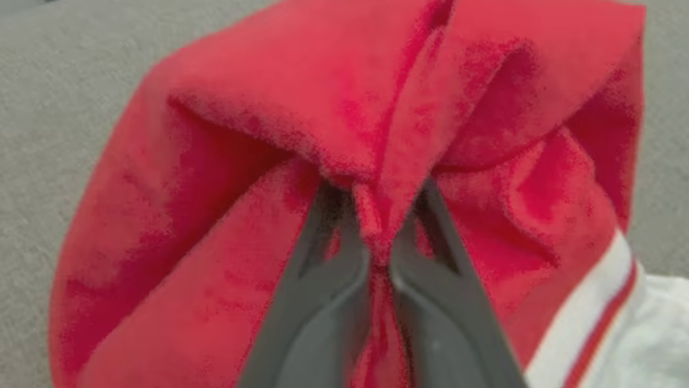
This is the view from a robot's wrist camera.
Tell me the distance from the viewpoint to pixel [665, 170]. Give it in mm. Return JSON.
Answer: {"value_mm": 304}
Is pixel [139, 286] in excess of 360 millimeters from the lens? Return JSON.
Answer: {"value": false}
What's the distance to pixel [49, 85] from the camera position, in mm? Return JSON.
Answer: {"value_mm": 316}
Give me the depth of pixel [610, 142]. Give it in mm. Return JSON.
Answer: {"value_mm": 132}
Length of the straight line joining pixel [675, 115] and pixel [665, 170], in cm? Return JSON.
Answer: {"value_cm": 4.2}
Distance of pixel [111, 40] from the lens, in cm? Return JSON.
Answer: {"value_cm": 34.3}
